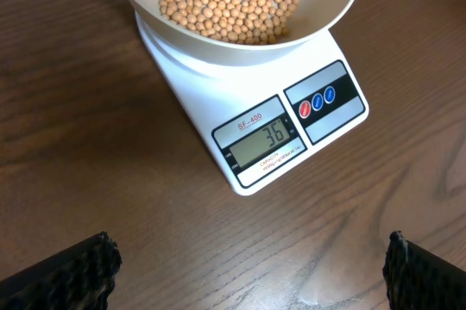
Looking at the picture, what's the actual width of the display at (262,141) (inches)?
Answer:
About 0.7 inches
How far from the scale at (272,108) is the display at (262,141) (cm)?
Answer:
About 2.9 centimetres
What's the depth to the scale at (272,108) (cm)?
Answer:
About 23.7 centimetres
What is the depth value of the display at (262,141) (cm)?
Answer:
About 23.4 centimetres
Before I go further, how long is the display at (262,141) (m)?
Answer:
About 0.051 metres
